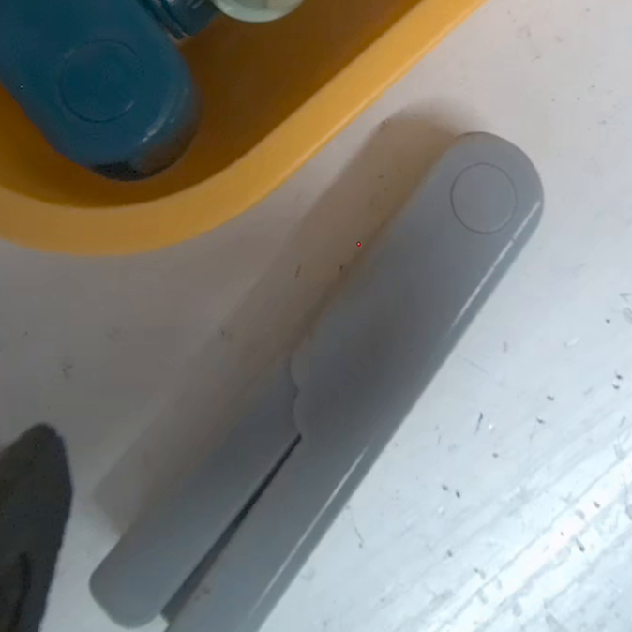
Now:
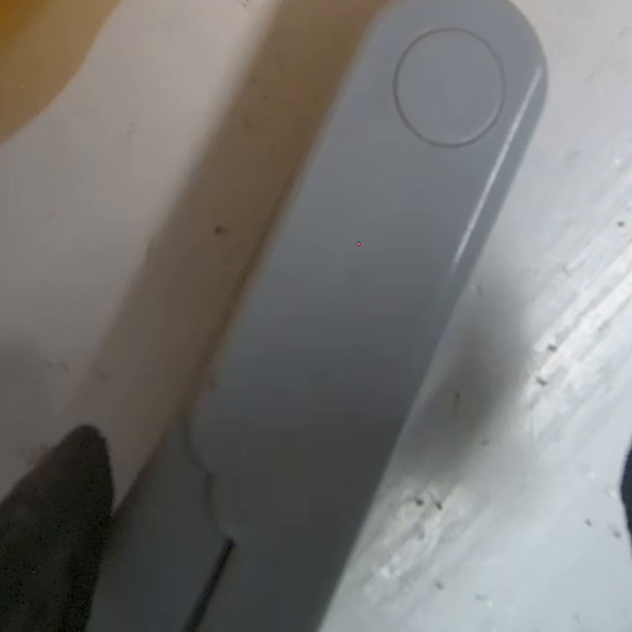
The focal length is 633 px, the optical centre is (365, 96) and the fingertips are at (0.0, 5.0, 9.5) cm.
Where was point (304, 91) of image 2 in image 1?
[399, 184]
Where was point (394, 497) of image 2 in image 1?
[426, 477]
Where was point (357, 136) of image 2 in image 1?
[424, 215]
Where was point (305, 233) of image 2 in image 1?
[382, 263]
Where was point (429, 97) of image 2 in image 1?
[471, 201]
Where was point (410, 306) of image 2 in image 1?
[436, 322]
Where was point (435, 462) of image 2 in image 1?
[462, 461]
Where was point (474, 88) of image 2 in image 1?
[498, 201]
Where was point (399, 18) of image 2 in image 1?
[461, 152]
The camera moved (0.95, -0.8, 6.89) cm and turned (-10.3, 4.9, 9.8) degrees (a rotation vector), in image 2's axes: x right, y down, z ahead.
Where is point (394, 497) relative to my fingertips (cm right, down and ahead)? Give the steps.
Match in image 1: (426, 477)
Lens distortion: small
With the camera's turn undone = (426, 477) rotated by (10.3, -4.9, -9.8) degrees = (418, 324)
Disparity in y = 324 - 497 = -173 px
Pixels from centre = 324 - 96 = 228 px
Depth = (focal length × move down - pixels from centre × move ahead) / disparity = (633 × (-0.8) - 228 × 6.89) / (-173) = (-506.4 - 1570.92) / (-173) = -2077.32 / (-173) = 12.0 cm
Right of the camera ≈ 0.5 cm
Down from the camera ≈ 7.1 cm
From the fingertips = (right, down, depth) - fingertips = (0.5, 7.1, 12.0) - (0.0, 5.0, 9.5) = (0.5, 2.1, 2.5) cm
Between the fingers? no
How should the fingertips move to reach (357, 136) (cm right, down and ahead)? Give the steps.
Match in image 1: (424, 215)
Lens distortion: small, but non-square pixels can throw off triangulation
Depth ≈ 9.1 cm
Right of the camera = (x - centre x) × depth / focal length = (357 - 365) × 9.1 / 633 = -0.1 cm
Down from the camera = (y - centre y) × depth / focal length = (136 - 96) × 9.1 / 633 = 0.6 cm
From the fingertips = (right, down, depth) - fingertips = (-0.1, 0.6, 9.1) - (0.0, 5.0, 9.5) = (-0.1, -4.4, -0.4) cm
Between the fingers? no
